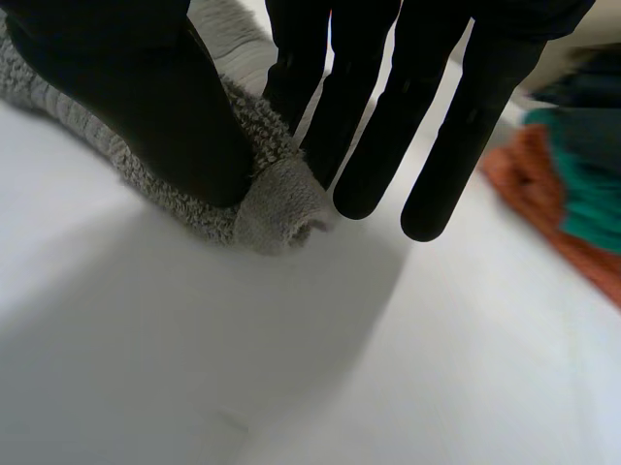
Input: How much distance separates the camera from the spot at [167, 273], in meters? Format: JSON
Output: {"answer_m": 0.114}
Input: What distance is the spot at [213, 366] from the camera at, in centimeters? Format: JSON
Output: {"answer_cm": 10.4}
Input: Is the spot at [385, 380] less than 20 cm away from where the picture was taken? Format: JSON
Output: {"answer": true}
